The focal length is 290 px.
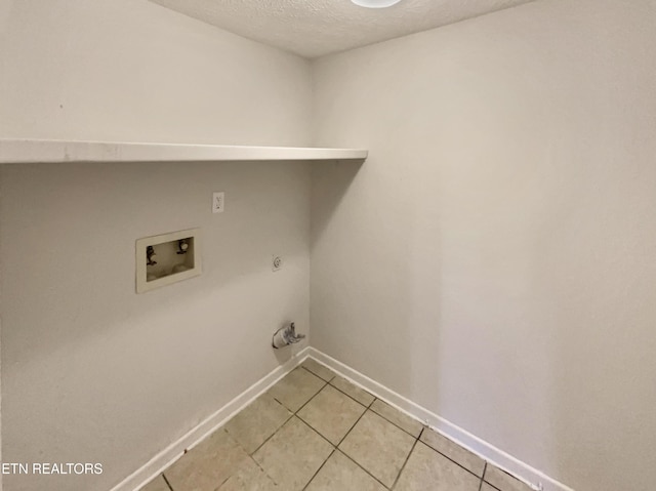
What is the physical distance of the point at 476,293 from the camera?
1.42 m

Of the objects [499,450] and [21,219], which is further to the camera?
[499,450]

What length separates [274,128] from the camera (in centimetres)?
170

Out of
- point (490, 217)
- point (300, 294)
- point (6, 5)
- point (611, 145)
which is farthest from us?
point (300, 294)

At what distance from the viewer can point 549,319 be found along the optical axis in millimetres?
1233

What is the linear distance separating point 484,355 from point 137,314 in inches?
62.6

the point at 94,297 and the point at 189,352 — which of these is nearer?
the point at 94,297

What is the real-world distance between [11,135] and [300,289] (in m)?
1.56

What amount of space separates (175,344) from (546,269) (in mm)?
1685

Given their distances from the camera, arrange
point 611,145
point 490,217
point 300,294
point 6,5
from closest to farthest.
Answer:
point 6,5, point 611,145, point 490,217, point 300,294

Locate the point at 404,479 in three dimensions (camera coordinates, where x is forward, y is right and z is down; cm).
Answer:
(136, 35, 108)

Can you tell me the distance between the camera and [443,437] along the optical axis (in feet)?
5.18

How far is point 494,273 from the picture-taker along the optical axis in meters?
1.35

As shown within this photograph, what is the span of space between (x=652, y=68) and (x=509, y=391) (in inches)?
52.3

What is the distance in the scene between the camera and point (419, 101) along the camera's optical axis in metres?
1.45

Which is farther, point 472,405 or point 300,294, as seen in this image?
point 300,294

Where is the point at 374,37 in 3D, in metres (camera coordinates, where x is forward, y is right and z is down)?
(1.48, 0.23, -1.05)

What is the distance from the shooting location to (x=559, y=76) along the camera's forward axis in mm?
1104

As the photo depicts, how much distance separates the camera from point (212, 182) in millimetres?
1448

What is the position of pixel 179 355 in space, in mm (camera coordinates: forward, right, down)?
(1432, -719, 533)

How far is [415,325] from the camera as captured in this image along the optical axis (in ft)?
5.39

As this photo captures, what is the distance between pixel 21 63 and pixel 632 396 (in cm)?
235

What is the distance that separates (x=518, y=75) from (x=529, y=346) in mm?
1141
